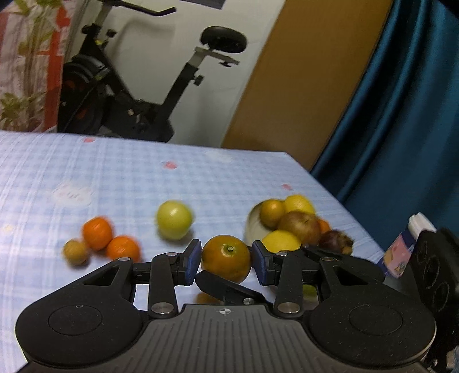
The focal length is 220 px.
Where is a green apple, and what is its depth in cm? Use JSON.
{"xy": [173, 219], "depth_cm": 22.6}
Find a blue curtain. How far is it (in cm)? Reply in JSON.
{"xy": [402, 114], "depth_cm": 42.7}
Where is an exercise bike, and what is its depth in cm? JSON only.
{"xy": [125, 106], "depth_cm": 85.5}
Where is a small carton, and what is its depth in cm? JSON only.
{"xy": [398, 252], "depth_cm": 28.0}
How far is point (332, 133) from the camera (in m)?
0.650
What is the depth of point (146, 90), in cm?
108.5
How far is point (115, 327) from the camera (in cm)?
4.6
